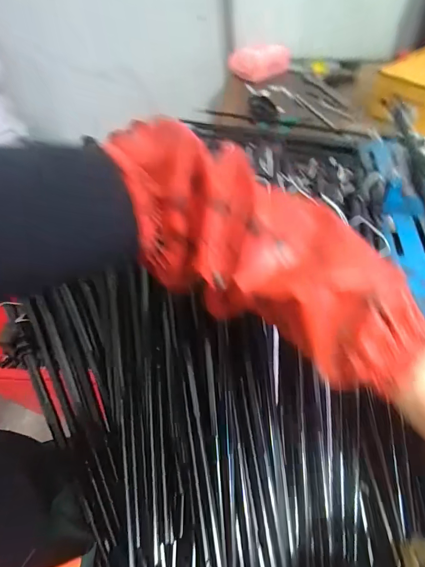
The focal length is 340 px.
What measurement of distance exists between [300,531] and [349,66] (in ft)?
4.560

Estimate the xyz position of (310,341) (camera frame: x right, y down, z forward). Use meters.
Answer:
(0.071, 0.043, 0.231)

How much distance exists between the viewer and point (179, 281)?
27.8 cm

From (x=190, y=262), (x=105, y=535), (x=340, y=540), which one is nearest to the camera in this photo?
(x=190, y=262)

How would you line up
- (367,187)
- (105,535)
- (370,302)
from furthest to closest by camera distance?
1. (367,187)
2. (105,535)
3. (370,302)

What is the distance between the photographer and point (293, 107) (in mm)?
1059

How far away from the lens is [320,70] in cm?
123.5

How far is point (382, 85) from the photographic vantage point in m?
0.912

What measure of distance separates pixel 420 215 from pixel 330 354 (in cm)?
39.1

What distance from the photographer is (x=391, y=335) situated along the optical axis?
211mm

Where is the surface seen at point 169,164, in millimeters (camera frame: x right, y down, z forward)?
(-24, -72, 227)

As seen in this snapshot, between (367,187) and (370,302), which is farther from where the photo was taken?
(367,187)

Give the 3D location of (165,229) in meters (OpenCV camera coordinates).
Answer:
(-0.030, -0.034, 0.241)

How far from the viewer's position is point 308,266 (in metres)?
0.228

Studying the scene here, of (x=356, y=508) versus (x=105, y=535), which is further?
(x=105, y=535)

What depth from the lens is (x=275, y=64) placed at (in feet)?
3.802

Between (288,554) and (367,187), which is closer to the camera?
(288,554)

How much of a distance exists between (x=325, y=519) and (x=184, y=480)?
149mm

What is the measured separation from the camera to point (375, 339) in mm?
212

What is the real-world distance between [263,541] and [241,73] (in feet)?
4.097

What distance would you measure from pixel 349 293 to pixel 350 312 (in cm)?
1.3

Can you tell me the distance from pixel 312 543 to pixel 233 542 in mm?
77

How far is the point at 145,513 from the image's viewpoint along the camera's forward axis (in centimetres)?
33.8
